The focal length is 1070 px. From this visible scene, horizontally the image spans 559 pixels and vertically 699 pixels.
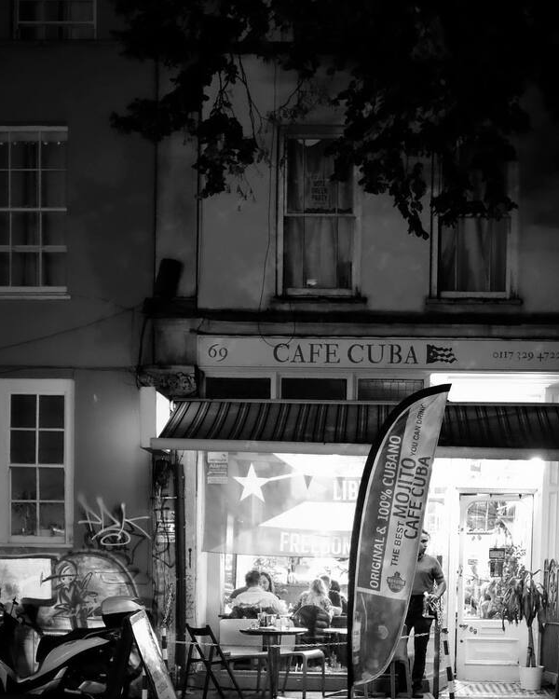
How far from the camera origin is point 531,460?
13036 mm

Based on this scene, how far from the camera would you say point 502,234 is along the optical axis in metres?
13.6

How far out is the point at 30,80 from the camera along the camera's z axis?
13616 millimetres

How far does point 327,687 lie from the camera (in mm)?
13147

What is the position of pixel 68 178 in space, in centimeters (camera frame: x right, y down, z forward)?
(-266, -216, 1364)

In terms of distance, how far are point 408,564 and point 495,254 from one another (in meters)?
4.95

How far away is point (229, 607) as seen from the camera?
13.7 m

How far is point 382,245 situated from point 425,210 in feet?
2.40

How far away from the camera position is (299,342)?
1334 cm

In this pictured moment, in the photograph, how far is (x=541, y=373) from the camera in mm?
13189

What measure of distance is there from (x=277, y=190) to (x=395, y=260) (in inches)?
68.4

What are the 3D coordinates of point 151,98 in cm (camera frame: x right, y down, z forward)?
(-160, -314, 1349)

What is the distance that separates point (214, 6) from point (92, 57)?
1.65 meters

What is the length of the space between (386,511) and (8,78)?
7469mm

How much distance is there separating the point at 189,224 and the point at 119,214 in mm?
895

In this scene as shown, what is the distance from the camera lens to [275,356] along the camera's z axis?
526 inches

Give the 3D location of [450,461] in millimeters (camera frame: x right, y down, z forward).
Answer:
(2194, 1440, 13729)

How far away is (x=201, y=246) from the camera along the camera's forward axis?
44.3ft
